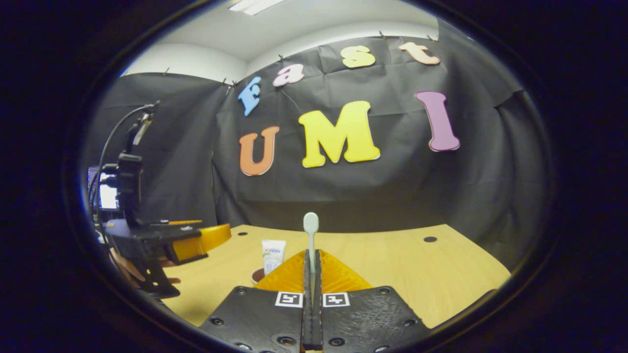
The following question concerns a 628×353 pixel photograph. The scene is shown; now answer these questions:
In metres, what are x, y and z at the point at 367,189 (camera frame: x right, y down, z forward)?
(0.206, 0.035, 0.589)

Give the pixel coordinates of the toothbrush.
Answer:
(310, 235)

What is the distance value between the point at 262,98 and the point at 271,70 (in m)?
0.337

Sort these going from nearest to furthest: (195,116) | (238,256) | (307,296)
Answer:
(307,296) → (238,256) → (195,116)

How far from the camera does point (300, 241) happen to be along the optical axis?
1.978 feet

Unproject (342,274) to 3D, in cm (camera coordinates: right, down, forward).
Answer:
(2.0, 7.5, 9.2)

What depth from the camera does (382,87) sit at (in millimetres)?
562

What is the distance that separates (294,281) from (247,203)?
88.5 cm

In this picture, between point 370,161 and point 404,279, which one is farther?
point 370,161

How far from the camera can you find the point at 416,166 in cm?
50.3

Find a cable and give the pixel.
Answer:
[107,142]

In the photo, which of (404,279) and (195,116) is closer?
(404,279)

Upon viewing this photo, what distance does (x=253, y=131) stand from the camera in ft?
2.962

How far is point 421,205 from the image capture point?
0.507 metres

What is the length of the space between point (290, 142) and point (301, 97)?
1.034 feet

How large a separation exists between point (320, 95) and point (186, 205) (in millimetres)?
1145

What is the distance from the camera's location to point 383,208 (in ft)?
1.886

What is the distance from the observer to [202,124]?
96.4 centimetres

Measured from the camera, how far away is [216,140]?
1073 mm
